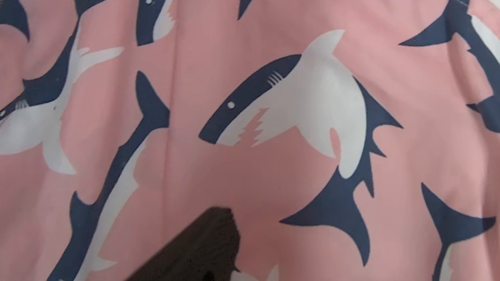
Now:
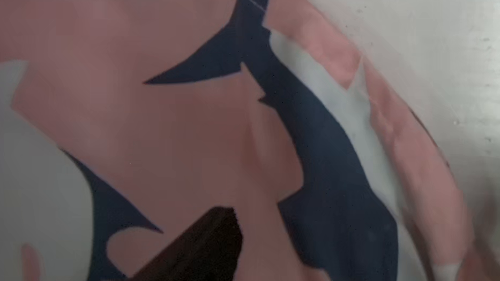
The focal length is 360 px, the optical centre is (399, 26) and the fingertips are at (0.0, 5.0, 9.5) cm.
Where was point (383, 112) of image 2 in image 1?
out of view
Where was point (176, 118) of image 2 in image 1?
[413, 64]
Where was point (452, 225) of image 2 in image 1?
out of view
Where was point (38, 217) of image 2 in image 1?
[340, 112]
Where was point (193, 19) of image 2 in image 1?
[423, 12]
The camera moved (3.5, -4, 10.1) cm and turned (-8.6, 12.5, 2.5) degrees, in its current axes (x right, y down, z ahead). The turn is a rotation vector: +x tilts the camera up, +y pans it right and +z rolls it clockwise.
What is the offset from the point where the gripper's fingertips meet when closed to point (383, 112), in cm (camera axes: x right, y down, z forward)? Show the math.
Match in image 1: out of view, so can't triangulate
Estimated depth ≈ 12.4 cm
Right of the camera ≈ -0.6 cm
Down from the camera ≈ 2.8 cm
From the fingertips = (right, down, depth) − fingertips = (-0.6, 2.8, 12.4) − (0.0, 5.0, 9.5) = (-0.6, -2.2, 2.9) cm
Between the fingers? no
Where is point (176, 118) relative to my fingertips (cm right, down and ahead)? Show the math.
Match in image 1: (413, 64)
Lens distortion: small
Without the rotation = (413, 64) rotated by (8.6, -12.5, -2.5) degrees = (334, 11)
Shift in x = 334 − 176 = 158 px
Pixels from centre = 334 − 399 = -65 px
Depth = (focal length × move right − pixels from centre × move ahead) ÷ shift = (360 × 3.5 − (-65) × 10.1) ÷ 158 = (1260 − (-656.5)) ÷ 158 = 1916.5 ÷ 158 = 12.1 cm
Right of the camera ≈ -7.5 cm
Down from the camera ≈ 2.9 cm
From the fingertips = (right, down, depth) − fingertips = (-7.5, 2.9, 12.1) − (0.0, 5.0, 9.5) = (-7.5, -2.1, 2.6) cm
Between the fingers? no
